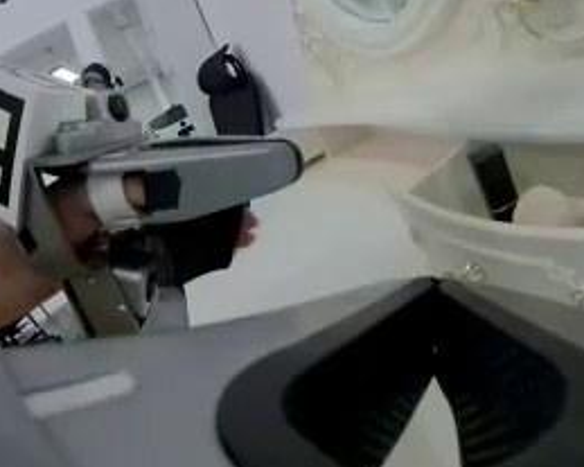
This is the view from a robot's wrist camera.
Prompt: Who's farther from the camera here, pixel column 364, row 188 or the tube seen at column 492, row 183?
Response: Pixel column 364, row 188 sits farther back.

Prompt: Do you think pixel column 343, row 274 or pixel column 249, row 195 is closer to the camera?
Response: Pixel column 249, row 195.

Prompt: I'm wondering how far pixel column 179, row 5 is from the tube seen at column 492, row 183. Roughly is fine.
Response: About 190 centimetres apart.

